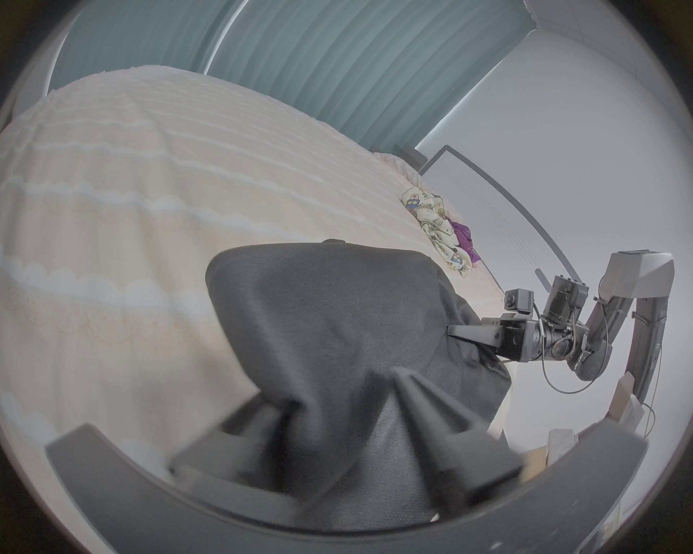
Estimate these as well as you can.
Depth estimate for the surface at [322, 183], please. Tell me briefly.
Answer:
The surface at [322, 183] sits 11.0 inches from the camera.
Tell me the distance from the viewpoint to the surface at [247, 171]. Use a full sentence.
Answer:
The camera's distance to the surface at [247, 171] comes out to 7.2 inches.
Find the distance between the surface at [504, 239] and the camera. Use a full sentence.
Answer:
The camera is separated from the surface at [504, 239] by 36.8 inches.
